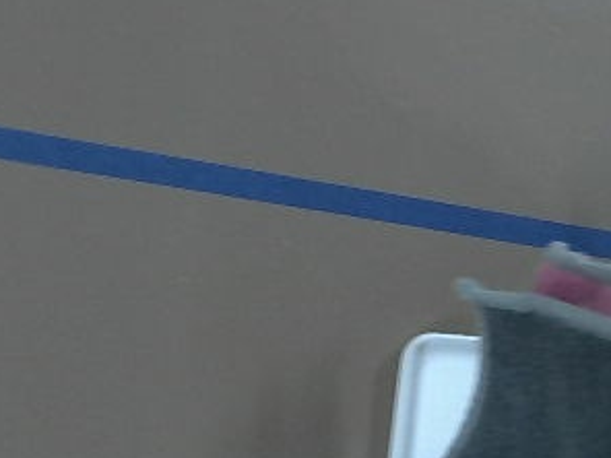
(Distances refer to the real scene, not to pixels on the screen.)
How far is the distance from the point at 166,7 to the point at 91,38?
26 mm

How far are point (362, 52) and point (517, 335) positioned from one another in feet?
0.41

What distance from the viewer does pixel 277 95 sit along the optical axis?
32.9cm

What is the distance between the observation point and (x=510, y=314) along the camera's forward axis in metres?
0.26

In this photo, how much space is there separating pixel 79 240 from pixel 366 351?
0.335 feet

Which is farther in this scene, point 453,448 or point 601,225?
point 601,225

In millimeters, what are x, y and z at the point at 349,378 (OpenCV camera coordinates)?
(15, 52, 332)

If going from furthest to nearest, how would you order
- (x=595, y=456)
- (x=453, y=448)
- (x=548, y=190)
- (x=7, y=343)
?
(x=548, y=190)
(x=7, y=343)
(x=453, y=448)
(x=595, y=456)

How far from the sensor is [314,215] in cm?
33.1

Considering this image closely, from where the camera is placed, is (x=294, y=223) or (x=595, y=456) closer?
(x=595, y=456)

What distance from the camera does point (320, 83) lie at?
1.086 feet

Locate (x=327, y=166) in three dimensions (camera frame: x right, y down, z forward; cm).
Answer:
(0.8, -2.2, 33.1)

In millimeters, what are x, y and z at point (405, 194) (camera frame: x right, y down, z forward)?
(35, -12, 335)

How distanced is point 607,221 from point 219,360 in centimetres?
14.8

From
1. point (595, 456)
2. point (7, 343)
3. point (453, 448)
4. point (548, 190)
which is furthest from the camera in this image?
point (548, 190)

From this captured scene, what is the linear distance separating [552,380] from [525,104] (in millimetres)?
130

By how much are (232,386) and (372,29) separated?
131 millimetres

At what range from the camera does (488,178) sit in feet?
1.11

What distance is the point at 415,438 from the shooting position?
334 millimetres

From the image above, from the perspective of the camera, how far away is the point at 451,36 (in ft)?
1.10

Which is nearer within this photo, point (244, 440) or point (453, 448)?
point (453, 448)

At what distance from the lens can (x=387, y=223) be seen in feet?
1.09

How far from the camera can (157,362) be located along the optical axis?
325mm
